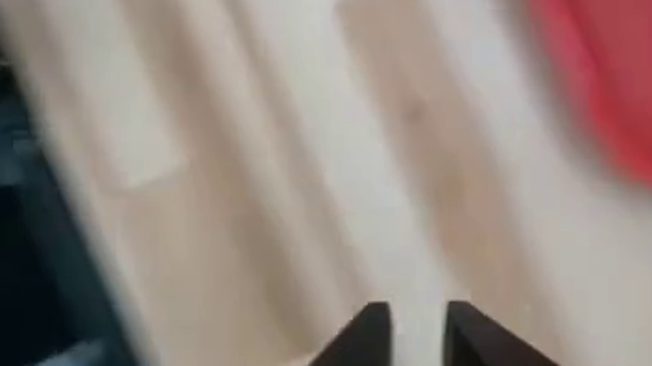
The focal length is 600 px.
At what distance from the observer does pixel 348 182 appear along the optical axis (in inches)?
10.30

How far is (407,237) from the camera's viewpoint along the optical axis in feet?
0.847

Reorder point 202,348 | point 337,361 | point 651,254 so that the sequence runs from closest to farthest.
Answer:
point 337,361
point 651,254
point 202,348

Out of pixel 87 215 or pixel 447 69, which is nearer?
pixel 447 69

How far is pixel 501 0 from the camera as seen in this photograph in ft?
0.814

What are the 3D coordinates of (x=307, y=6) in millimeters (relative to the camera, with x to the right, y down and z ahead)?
(-7, -74, 262)

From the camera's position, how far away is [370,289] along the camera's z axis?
0.858 ft

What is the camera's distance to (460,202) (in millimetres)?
254

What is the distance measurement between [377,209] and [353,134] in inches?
1.34

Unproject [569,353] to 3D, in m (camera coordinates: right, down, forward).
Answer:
(0.105, 0.074, 0.248)

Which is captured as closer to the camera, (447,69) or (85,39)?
(447,69)

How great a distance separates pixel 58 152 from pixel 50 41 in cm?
4.9

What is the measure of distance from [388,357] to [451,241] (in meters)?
0.178

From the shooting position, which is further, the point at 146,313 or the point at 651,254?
the point at 146,313

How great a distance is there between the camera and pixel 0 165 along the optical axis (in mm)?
299

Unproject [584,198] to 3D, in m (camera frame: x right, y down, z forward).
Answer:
(0.108, 0.007, 0.245)

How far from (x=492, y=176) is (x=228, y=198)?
0.379ft

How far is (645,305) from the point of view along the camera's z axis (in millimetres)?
242

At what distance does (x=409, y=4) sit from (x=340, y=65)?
0.038m

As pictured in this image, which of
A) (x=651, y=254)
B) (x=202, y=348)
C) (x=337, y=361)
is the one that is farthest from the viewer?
(x=202, y=348)

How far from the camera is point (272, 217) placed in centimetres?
26.8

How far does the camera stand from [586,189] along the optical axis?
245 millimetres

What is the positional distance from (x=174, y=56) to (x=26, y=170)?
0.089 metres
